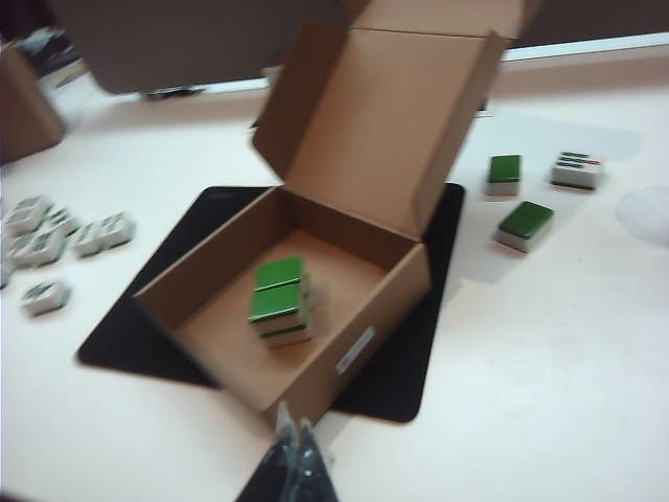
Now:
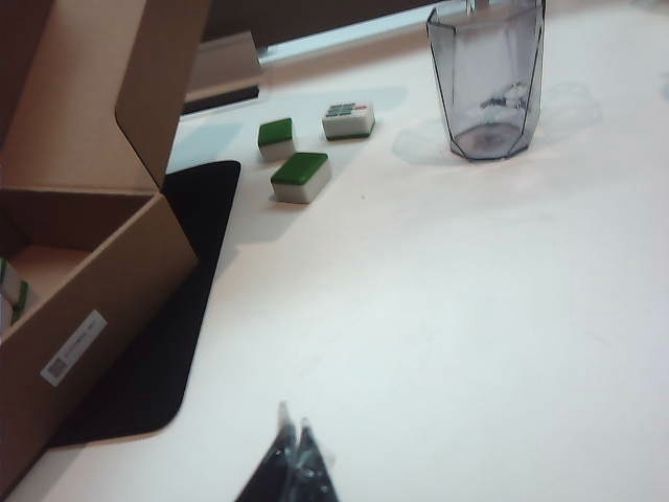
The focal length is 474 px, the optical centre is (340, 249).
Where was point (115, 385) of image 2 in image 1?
[372, 377]
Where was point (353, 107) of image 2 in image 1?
[585, 159]
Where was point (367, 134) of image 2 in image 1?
[593, 187]
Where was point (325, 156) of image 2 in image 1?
[551, 212]
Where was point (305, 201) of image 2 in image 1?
[524, 250]
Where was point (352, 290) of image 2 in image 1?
[560, 356]
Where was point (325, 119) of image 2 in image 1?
[555, 167]
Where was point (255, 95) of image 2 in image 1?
[483, 108]
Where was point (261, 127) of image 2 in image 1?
[492, 159]
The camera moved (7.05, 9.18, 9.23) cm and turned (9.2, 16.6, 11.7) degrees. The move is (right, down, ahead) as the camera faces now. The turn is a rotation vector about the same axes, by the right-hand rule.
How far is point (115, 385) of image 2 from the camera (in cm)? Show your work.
Same point in image 1: (372, 377)
Lens distortion: small
With the camera's turn undone = (372, 377) rotated by (-9.2, -16.6, -11.7) degrees = (267, 470)
Shift in x = 267 − 115 = 152 px
Pixels from centre = 267 − 340 = -73 px
Depth = (focal length × move right − pixels from centre × move ahead) / shift = (474 × 7.05 − (-73) × 9.23) / 152 = (3341.7 − (-673.79)) / 152 = 4015.49 / 152 = 26.4 cm
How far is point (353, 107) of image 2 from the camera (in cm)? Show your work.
Same point in image 1: (585, 159)
Lens distortion: small
With the camera's turn undone = (585, 159) rotated by (-9.2, -16.6, -11.7) degrees = (414, 212)
Shift in y = 212 − 107 = 105 px
Pixels from centre = 212 − 249 = -37 px
Depth = (focal length × move down − pixels from centre × move ahead) / shift = (474 × 9.18 − (-37) × 9.23) / 105 = (4351.32 − (-341.51)) / 105 = 4692.83 / 105 = 44.7 cm
